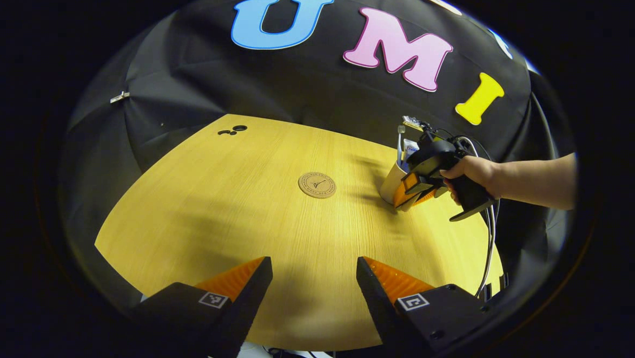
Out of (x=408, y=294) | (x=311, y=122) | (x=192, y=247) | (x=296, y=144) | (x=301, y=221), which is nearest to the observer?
(x=408, y=294)

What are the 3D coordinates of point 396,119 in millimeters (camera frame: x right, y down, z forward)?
(308, -266, 590)

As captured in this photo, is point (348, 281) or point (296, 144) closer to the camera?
point (348, 281)

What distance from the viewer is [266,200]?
0.333 meters

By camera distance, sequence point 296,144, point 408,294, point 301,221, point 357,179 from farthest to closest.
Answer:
point 296,144, point 357,179, point 301,221, point 408,294

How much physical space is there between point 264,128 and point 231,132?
5.00 inches

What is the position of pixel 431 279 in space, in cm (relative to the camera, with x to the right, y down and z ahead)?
(22.4, 21.7, 22.6)

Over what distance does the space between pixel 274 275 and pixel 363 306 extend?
0.489 ft

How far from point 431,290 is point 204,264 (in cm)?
28.3

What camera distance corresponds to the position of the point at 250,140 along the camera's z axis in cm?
51.3

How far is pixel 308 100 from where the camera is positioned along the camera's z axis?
0.581 m

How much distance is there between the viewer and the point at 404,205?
13.85 inches

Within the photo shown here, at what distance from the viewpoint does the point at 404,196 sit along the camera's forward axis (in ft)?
1.078

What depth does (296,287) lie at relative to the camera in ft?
0.672

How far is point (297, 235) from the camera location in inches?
11.20

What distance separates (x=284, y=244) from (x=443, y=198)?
531mm

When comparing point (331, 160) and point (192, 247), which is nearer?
point (192, 247)

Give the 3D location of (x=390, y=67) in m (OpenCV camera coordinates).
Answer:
(0.240, -0.421, 0.425)

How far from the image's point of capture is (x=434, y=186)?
10.80 inches

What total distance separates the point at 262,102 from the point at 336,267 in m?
0.663

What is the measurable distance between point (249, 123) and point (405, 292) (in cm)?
71.7

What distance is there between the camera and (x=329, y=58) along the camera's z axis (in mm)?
428
